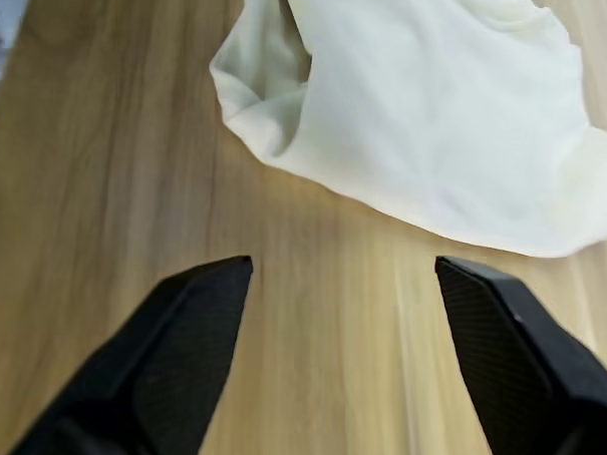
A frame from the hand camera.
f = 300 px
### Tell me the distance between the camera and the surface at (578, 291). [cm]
21.6 centimeters

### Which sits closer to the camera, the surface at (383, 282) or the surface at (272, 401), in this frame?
the surface at (272, 401)

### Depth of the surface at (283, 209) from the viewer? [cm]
14.6 centimeters

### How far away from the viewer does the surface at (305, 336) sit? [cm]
13.7 centimeters

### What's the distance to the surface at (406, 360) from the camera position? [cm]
15.0 centimeters

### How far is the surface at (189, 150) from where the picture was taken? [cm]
13.6 centimeters

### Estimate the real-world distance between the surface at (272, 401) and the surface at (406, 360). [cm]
7.0 centimeters

